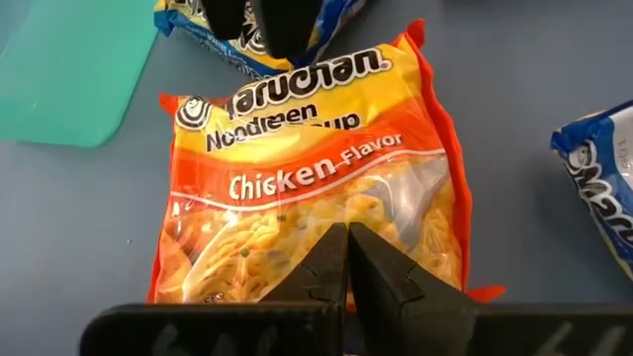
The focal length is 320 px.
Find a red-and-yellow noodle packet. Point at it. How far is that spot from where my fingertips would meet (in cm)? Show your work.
Where the fingertips would meet: at (349, 237), depth ≈ 11.0 cm
Red-and-yellow noodle packet: at (278, 174), depth ≈ 11.4 cm
Ahead = object depth - fingertip depth = 11.4 - 11.0 = 0.4 cm
Right of the fingertips ≈ -2.5 cm
Down from the fingertips ≈ -2.1 cm
Distance = sqrt(ahead^2 + right^2 + down^2) = sqrt(0.4^2 + (-2.5)^2 + (-2.1)^2) = 3.3 cm
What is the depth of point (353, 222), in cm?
10.4
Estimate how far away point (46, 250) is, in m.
0.175
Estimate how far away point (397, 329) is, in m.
0.060
